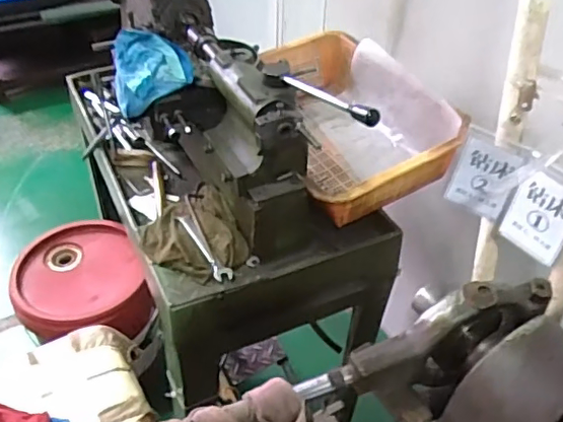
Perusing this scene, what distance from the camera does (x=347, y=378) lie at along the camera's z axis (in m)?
0.440

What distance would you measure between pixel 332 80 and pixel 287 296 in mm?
476

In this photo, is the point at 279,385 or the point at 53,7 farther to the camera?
the point at 53,7

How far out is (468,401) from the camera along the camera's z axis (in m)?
0.416

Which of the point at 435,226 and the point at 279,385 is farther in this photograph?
the point at 435,226

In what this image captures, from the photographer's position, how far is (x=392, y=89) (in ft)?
3.329

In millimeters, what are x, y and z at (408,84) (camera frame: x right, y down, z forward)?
(212, -211, 963)

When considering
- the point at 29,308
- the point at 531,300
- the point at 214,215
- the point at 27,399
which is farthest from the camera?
the point at 29,308

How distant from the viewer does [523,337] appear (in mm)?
407

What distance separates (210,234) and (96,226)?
25.29 inches

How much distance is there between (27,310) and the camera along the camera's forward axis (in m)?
1.173

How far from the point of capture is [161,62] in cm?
83.5

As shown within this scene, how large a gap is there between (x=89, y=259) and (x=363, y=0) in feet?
3.111

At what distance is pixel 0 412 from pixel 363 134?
70.5 cm

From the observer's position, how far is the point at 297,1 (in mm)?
1528

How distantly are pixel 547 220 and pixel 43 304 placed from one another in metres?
1.012

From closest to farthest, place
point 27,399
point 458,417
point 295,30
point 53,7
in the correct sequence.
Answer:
1. point 458,417
2. point 27,399
3. point 295,30
4. point 53,7

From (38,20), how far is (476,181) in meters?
2.259

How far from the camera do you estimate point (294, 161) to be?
78.1cm

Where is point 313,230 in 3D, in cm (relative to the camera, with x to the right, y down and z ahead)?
(4.9, 3.0, 87.5)

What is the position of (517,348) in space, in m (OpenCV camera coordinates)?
(0.165, 0.096, 0.403)

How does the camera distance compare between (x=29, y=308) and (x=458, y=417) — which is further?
(x=29, y=308)

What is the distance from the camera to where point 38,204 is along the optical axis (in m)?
2.002
